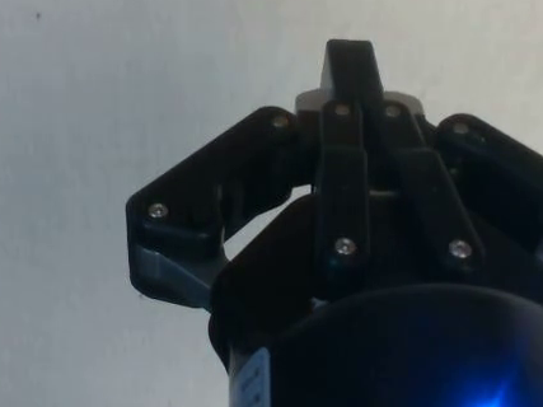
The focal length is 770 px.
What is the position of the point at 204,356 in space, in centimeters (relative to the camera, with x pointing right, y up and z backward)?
(-5.4, -12.2, -61.5)

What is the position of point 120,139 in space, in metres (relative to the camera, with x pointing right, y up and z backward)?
(-0.097, 0.041, -0.493)

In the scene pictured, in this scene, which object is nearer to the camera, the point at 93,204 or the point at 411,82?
the point at 411,82

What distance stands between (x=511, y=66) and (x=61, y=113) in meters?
0.274

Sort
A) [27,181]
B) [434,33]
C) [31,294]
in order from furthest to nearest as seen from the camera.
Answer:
[31,294] → [27,181] → [434,33]

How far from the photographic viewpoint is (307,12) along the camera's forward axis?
1.436 ft

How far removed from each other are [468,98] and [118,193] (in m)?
0.234

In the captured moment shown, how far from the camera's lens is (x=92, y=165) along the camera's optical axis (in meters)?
0.506

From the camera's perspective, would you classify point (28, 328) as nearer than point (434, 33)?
No

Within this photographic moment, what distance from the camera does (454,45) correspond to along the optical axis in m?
0.447

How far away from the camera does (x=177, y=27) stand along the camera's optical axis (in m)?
0.446

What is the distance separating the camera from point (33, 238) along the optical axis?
0.546 m

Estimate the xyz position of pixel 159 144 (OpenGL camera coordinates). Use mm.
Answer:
(-72, 38, -494)

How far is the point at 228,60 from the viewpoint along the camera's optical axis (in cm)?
45.7

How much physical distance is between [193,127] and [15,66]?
11.3 cm

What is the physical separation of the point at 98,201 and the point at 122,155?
43 mm

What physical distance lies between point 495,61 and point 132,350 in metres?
0.350

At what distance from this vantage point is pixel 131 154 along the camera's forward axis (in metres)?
0.500

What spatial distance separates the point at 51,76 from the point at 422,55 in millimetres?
223

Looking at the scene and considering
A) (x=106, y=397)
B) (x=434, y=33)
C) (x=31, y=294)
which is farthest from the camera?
(x=106, y=397)

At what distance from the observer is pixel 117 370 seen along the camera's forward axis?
629mm

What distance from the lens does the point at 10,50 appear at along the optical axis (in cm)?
45.8

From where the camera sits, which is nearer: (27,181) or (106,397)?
(27,181)
